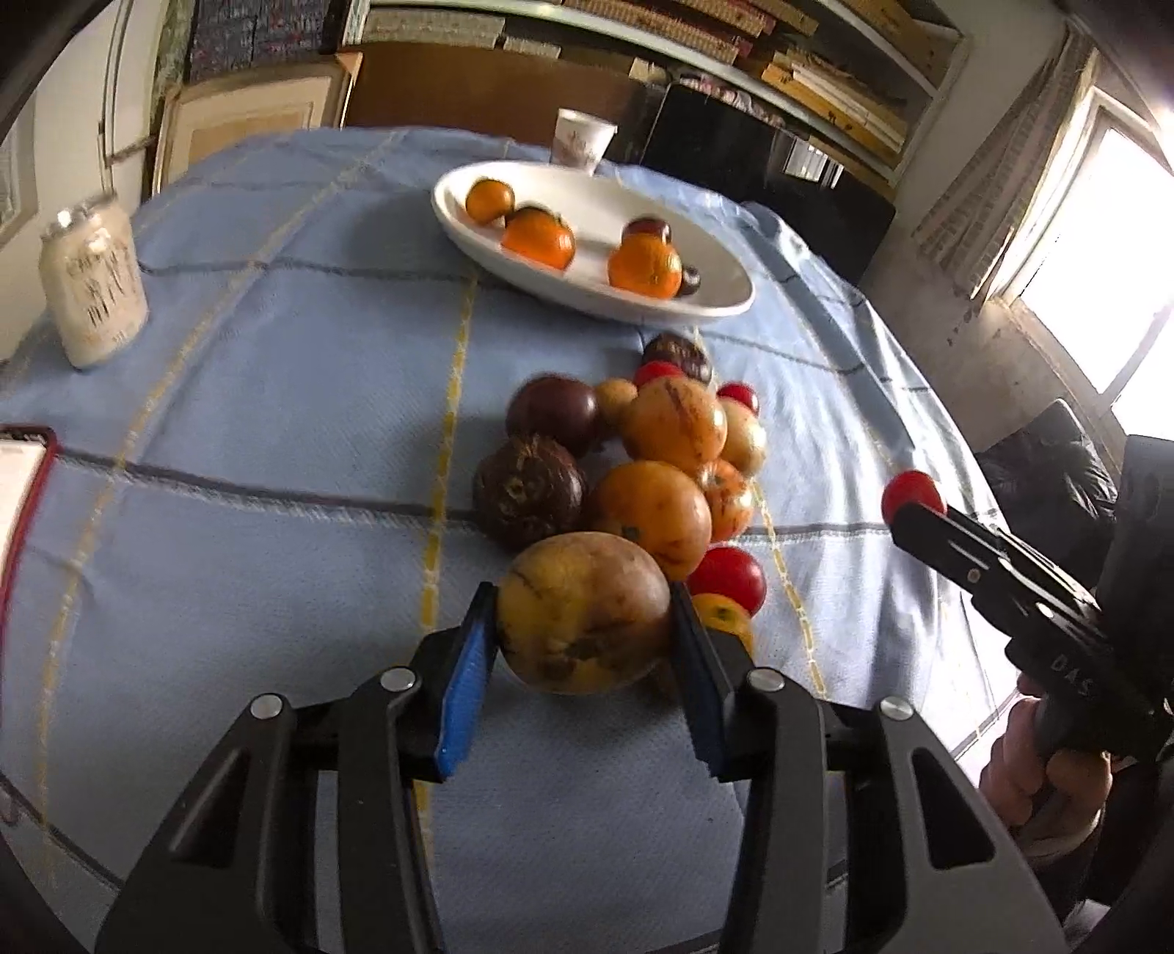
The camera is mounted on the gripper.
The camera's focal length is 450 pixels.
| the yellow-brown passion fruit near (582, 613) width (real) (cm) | 4.4 |
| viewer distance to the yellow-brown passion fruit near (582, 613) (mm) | 107 |
